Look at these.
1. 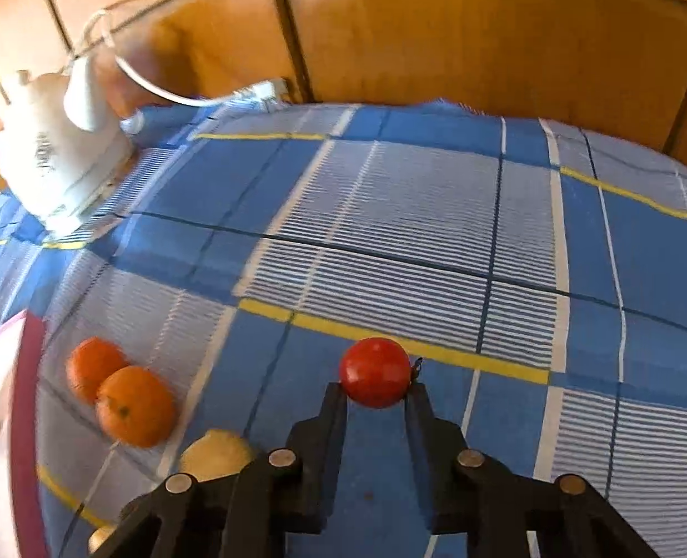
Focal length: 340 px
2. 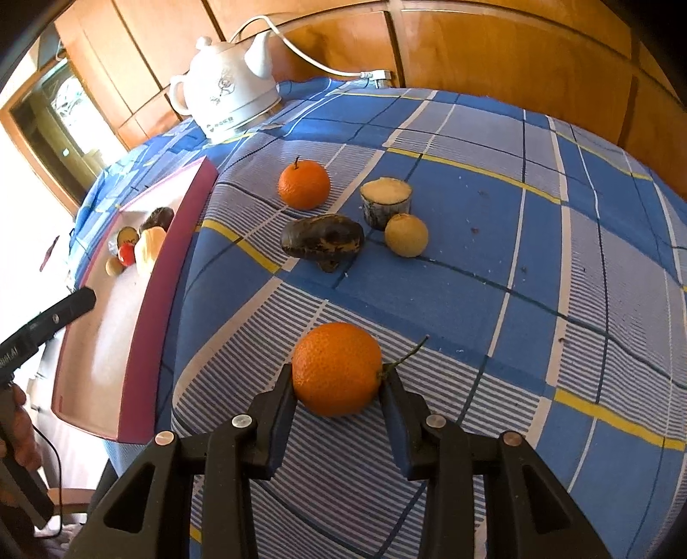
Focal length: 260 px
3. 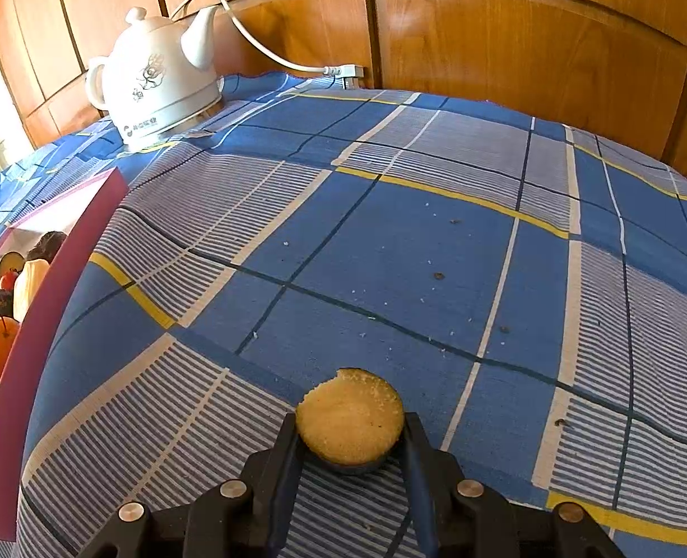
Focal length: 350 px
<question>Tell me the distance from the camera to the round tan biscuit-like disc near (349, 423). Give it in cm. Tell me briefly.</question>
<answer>Estimated at 10.0 cm.</answer>
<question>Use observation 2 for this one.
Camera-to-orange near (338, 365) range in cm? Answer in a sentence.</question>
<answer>I'd say 9.7 cm.</answer>
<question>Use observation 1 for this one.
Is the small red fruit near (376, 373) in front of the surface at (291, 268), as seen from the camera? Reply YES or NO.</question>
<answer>YES</answer>
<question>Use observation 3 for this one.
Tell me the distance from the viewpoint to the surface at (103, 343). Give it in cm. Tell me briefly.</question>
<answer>Depth: 13.3 cm.</answer>
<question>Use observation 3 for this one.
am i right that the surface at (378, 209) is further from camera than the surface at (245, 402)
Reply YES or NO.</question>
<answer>YES</answer>
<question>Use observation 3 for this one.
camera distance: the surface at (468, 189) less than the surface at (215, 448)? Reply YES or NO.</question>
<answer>NO</answer>
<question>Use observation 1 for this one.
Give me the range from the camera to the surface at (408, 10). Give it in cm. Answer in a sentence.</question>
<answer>It's 22.1 cm away.</answer>
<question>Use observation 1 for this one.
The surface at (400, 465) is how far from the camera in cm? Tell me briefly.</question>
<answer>Close to 12.5 cm.</answer>
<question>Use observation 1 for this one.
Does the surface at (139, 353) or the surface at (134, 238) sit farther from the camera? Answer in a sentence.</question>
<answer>The surface at (134, 238) sits farther back.</answer>
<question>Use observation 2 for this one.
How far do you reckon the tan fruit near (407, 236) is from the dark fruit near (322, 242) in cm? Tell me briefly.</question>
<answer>4.8 cm or so.</answer>
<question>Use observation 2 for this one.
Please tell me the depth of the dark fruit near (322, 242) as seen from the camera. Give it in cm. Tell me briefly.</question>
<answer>13.3 cm from the camera.</answer>
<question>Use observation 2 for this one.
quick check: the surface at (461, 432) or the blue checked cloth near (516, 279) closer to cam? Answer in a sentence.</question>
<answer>That would be the surface at (461, 432).</answer>
